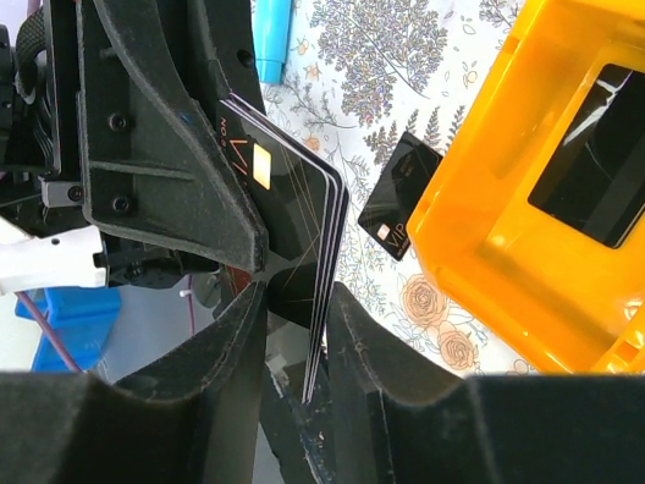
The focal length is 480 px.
> Suppose the planner flips the frame vertically. Which side, right or left, holds the yellow bin at x=551, y=220?
right
> With the gripper at the image centre, which of its sides is less likely to bump the yellow bin at x=551, y=220, left or right?
left
> In the camera's view, would moving the gripper a little to the right bring it sideways nearer to the dark credit card at x=407, y=174?
yes
